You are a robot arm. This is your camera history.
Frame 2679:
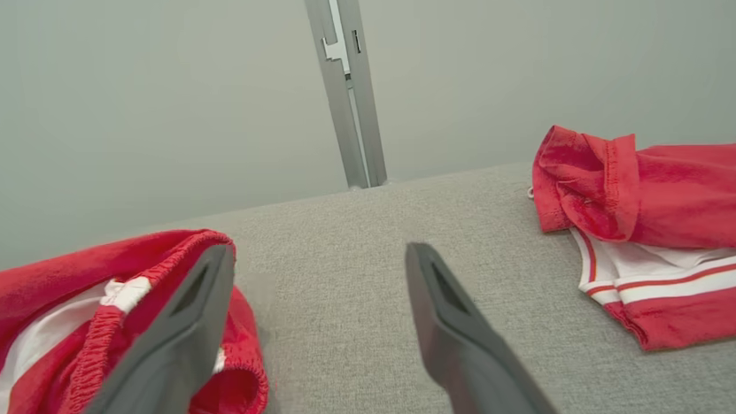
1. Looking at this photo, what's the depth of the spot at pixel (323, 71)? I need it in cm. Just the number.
71.3
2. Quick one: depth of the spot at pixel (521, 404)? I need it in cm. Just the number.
7.2
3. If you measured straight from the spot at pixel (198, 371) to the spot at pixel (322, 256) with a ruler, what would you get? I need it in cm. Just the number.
29.0
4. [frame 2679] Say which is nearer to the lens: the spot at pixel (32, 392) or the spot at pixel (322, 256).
spot at pixel (32, 392)
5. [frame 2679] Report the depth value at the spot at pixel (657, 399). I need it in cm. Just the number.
22.3
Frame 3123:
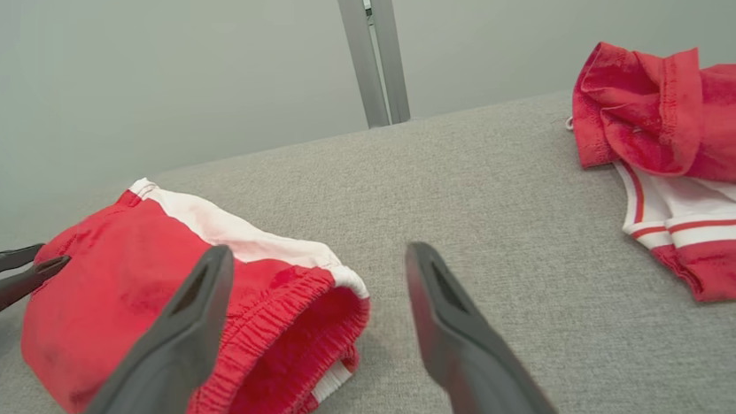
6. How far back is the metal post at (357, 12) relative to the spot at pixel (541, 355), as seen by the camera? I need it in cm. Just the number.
45.9
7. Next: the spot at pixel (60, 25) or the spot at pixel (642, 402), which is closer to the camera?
spot at pixel (642, 402)
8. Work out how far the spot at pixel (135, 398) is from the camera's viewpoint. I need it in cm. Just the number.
6.3
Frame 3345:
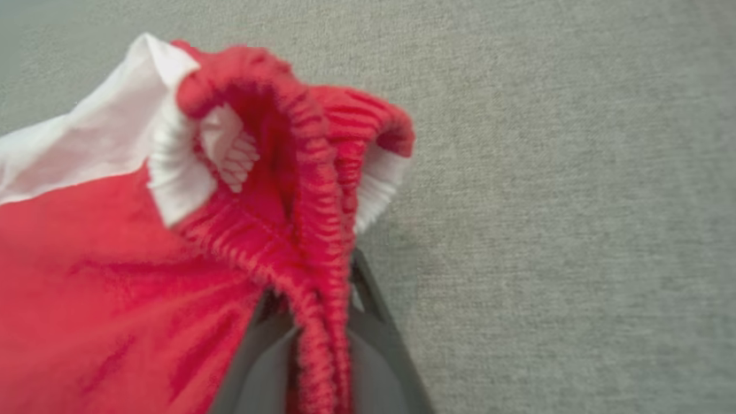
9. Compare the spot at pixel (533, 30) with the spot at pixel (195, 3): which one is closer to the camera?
spot at pixel (533, 30)
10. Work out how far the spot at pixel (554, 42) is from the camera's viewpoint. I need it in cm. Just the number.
17.7
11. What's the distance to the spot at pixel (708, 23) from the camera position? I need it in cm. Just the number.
17.1
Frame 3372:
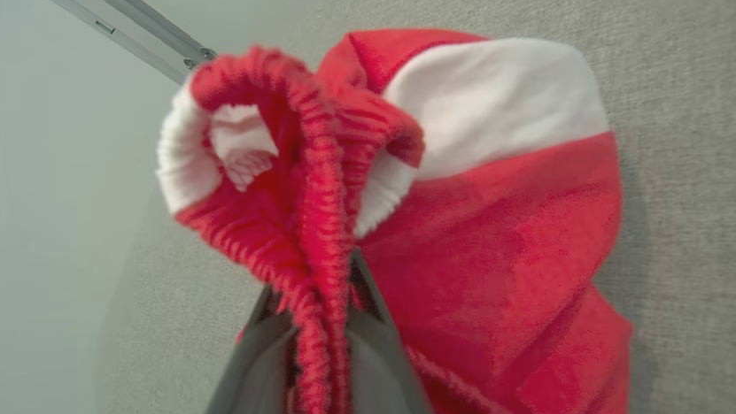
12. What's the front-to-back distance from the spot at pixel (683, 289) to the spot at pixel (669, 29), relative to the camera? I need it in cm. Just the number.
3.9
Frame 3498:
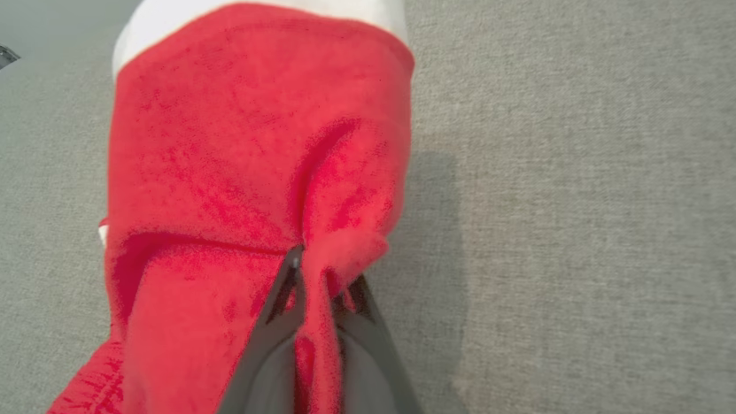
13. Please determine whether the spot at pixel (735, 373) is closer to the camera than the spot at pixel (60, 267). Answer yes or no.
yes
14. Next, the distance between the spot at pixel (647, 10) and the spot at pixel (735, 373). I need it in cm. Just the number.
15.2
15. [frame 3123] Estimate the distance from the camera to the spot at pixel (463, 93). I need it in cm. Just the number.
72.7
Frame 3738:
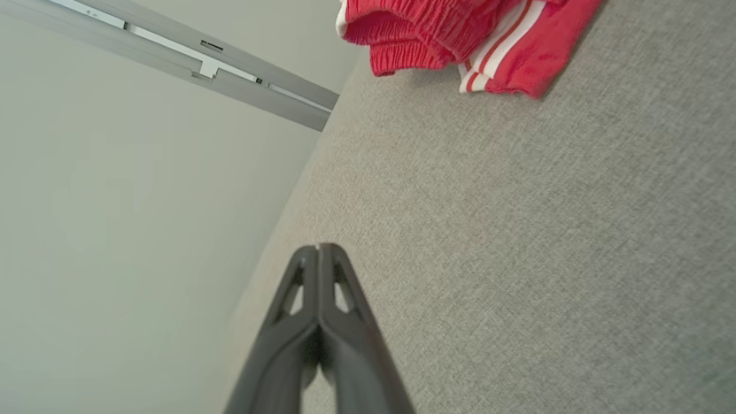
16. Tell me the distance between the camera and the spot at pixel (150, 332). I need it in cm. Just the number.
91.3
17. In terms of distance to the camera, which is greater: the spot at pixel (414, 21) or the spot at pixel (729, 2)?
spot at pixel (414, 21)
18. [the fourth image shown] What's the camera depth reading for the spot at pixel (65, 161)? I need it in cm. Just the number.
74.9
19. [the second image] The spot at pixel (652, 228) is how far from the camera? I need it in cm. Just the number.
24.1
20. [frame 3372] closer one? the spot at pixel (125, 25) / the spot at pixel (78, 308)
spot at pixel (78, 308)
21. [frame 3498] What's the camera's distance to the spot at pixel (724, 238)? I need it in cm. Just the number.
15.5
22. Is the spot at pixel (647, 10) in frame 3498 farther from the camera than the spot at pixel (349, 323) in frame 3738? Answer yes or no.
yes
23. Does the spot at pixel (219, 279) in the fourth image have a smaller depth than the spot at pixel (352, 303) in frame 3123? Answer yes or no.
no
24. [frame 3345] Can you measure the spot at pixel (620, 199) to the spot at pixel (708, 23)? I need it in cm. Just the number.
8.5
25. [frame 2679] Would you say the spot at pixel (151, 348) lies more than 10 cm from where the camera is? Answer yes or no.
no
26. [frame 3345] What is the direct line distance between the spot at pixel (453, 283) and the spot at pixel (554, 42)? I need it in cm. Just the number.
10.5
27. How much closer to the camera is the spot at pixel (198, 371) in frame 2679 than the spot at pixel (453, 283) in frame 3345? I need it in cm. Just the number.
5.2
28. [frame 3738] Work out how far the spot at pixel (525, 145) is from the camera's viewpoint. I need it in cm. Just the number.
21.4
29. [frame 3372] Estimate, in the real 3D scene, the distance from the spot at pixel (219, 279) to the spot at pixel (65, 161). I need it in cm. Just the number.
62.4
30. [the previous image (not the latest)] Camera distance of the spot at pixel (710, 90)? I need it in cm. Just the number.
18.1
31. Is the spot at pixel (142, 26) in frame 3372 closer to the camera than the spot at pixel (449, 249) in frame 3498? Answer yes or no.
no
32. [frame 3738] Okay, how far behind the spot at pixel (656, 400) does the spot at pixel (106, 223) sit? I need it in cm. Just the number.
60.7
